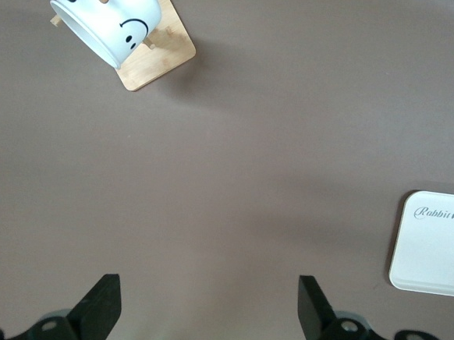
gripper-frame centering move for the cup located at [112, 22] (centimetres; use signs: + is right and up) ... (-11.5, 21.4)
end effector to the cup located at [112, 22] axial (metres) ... 0.178
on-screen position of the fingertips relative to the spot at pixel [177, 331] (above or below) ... above
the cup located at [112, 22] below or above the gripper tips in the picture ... above
